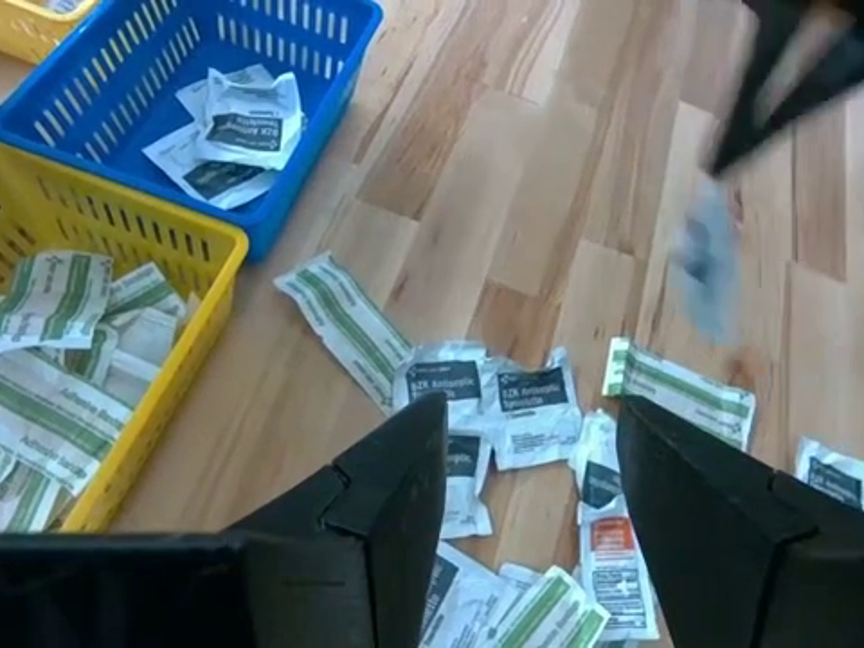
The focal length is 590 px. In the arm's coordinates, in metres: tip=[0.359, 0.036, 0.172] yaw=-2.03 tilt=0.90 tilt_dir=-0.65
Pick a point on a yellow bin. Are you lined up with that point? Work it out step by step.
Yellow bin: pixel (4, 206)
Where the gripper would land if lowered vertically: (425, 564)
Gap right in the picture ≈ -0.188 m
Gap up in the picture ≈ 0.127 m
Picture right, in the arm's axes = (cos(yaw), sin(yaw)) = (cos(-2.03), sin(-2.03)) = (-0.443, -0.896)
Picture up, in the arm's axes = (-sin(yaw), cos(yaw)) = (0.896, -0.443)
Move = gap right · picture right + gap up · picture up = -0.188 · (-0.443, -0.896) + 0.127 · (0.896, -0.443) = (0.197, 0.112) m
New position = tip + move = (0.359, 0.036) + (0.197, 0.112) = (0.556, 0.148) m
Length of the move = √(0.197² + 0.112²) = 0.227 m
Lined up (within 0.02 m)? 0.227 ≥ 0.02, so no
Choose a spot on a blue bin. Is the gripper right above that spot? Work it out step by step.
Blue bin: pixel (92, 107)
Where the gripper would land if lowered vertically: (425, 564)
Gap right in the picture ≈ -0.171 m
Gap up in the picture ≈ 0.186 m
Picture right, in the arm's axes = (cos(yaw), sin(yaw)) = (cos(-2.03), sin(-2.03)) = (-0.443, -0.896)
Picture up, in the arm's axes = (-sin(yaw), cos(yaw)) = (0.896, -0.443)
Move = gap right · picture right + gap up · picture up = -0.171 · (-0.443, -0.896) + 0.186 · (0.896, -0.443) = (0.242, 0.071) m
New position = tip + move = (0.359, 0.036) + (0.242, 0.071) = (0.601, 0.107) m
Length of the move = √(0.242² + 0.071²) = 0.252 m
Lined up (within 0.02 m)? 0.252 ≥ 0.02, so no
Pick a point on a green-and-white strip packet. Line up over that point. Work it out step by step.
Green-and-white strip packet: pixel (711, 404)
Where the gripper would land if lowered vertically: (425, 564)
Gap right in the picture ≈ 0.149 m
Gap up in the picture ≈ 0.084 m
Picture right, in the arm's axes = (cos(yaw), sin(yaw)) = (cos(-2.03), sin(-2.03)) = (-0.443, -0.896)
Picture up, in the arm's axes = (-sin(yaw), cos(yaw)) = (0.896, -0.443)
Move = gap right · picture right + gap up · picture up = 0.149 · (-0.443, -0.896) + 0.084 · (0.896, -0.443) = (0.009, -0.171) m
New position = tip + move = (0.359, 0.036) + (0.009, -0.171) = (0.368, -0.135) m
Length of the move = √(0.009² + (-0.171)²) = 0.171 m
Lined up before moving (within 0.02 m)? 0.171 ≥ 0.02, so no
